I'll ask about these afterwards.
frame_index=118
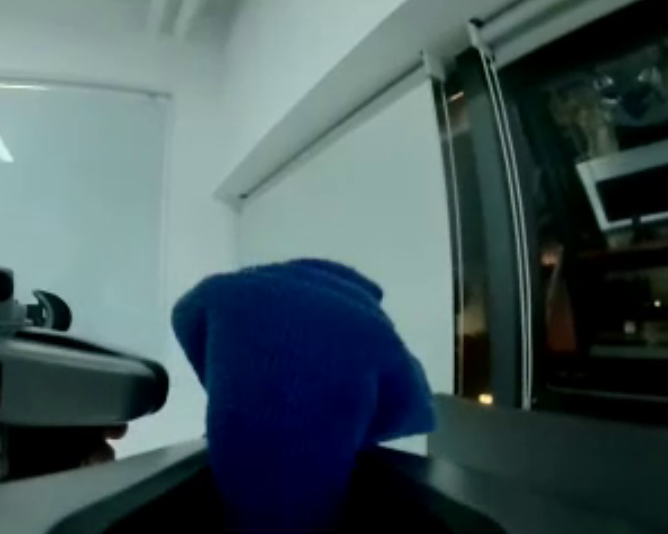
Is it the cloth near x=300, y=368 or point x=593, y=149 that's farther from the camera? point x=593, y=149
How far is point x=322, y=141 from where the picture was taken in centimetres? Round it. 114 cm
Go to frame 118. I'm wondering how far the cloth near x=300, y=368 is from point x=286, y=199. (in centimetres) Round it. 130 cm
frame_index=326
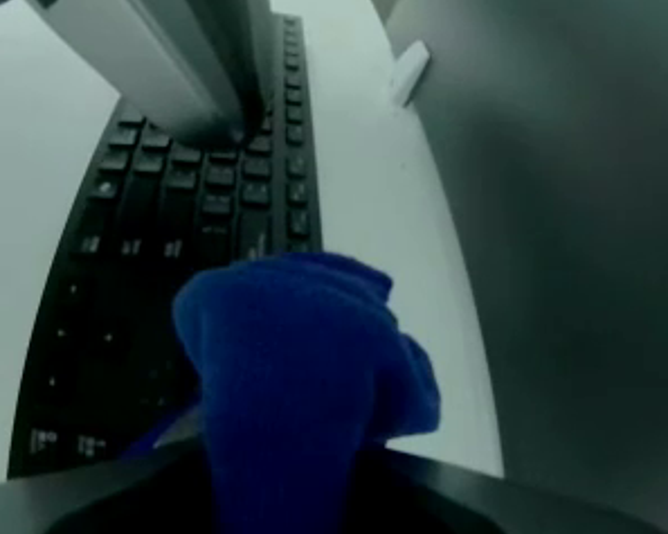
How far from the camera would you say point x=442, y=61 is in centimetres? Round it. 28 cm
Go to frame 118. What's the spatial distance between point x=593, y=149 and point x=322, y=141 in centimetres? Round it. 80 cm
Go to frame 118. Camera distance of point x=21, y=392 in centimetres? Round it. 9 cm
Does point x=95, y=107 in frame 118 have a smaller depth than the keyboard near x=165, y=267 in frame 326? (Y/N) N
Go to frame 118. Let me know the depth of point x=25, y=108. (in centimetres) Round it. 120 cm
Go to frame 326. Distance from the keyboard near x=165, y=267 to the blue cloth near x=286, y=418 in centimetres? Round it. 10 cm
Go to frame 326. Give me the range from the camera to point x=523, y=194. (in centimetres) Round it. 20 cm
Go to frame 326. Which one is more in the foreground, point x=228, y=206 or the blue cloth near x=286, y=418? the blue cloth near x=286, y=418
